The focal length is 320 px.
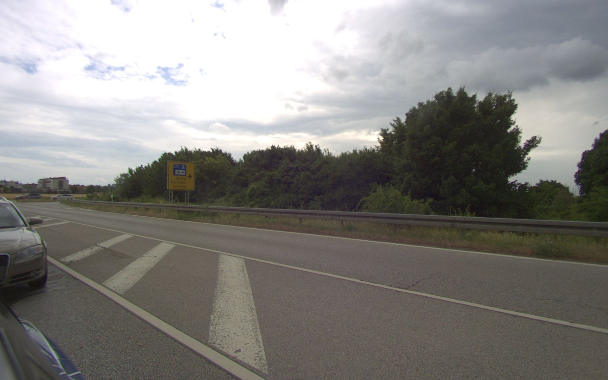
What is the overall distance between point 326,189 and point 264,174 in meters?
7.72

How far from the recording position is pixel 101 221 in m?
17.7

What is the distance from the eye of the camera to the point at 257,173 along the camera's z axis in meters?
30.9

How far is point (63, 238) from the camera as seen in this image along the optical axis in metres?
10.7

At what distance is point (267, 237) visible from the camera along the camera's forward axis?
10.4 metres

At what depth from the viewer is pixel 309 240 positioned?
9379 mm

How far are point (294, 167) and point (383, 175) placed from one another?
317 inches

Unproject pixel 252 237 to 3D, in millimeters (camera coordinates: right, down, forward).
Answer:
(-1536, 1524, 10283)

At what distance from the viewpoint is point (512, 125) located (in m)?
18.4

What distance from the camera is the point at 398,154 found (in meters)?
24.1

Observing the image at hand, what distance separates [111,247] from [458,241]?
9.26 m

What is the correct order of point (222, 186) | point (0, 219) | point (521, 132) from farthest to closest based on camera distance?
1. point (222, 186)
2. point (521, 132)
3. point (0, 219)

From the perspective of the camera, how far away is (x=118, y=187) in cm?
4388

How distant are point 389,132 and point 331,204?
8595 millimetres

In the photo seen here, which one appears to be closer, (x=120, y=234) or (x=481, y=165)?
(x=120, y=234)

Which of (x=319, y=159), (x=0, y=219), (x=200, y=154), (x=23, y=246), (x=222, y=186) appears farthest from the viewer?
(x=200, y=154)

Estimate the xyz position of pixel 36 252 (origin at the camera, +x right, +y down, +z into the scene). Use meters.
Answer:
(-4.00, 0.94, 4.80)

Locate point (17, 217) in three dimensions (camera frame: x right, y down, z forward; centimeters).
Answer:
(-502, 49, 564)

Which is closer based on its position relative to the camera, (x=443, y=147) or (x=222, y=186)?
(x=443, y=147)

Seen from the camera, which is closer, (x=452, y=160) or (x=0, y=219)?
(x=0, y=219)

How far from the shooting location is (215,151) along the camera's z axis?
4000 cm

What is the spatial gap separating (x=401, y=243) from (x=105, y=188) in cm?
4078

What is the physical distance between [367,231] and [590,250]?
5.17m
